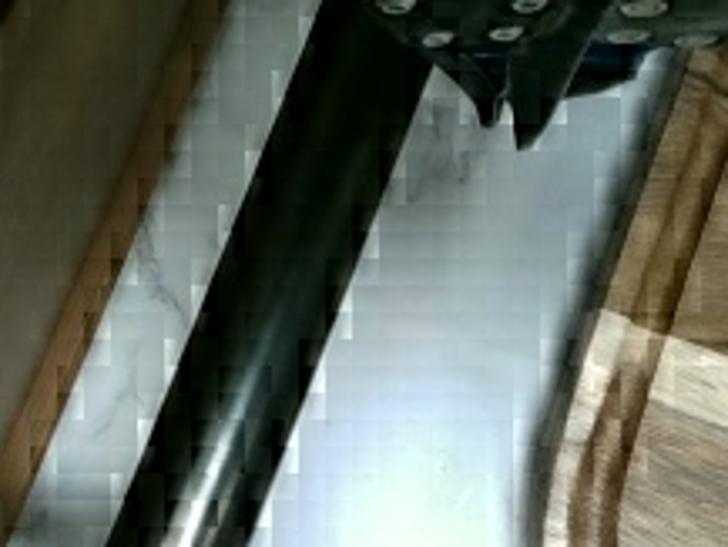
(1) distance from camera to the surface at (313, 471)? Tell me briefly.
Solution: 0.234 m from the camera.
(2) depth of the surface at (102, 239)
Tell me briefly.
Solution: The depth is 0.237 m.
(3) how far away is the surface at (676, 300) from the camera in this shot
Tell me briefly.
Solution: It's about 0.234 m away.
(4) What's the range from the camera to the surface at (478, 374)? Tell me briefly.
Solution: Somewhere near 0.237 m.
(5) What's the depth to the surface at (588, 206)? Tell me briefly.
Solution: About 0.244 m.
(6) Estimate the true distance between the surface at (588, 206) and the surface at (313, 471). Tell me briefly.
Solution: Around 0.088 m.
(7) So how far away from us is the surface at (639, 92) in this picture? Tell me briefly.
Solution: Roughly 0.249 m.
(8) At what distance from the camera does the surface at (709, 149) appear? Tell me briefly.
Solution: It's about 0.240 m away.
